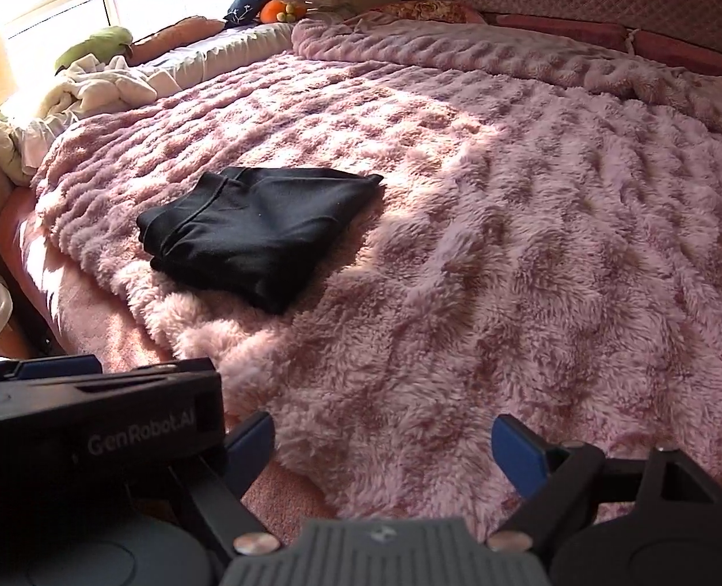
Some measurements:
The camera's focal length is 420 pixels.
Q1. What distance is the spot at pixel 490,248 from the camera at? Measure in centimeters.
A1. Somewhere near 38.7 cm.

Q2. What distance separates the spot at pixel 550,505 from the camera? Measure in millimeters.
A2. 63 mm from the camera.

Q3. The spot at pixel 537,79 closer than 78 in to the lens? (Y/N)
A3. Y.

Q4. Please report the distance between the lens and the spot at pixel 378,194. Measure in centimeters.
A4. Looks like 50.5 cm.

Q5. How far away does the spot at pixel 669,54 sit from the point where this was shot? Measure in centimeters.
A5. That's 118.4 cm.

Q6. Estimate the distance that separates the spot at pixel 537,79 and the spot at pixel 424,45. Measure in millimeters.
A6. Around 378 mm.

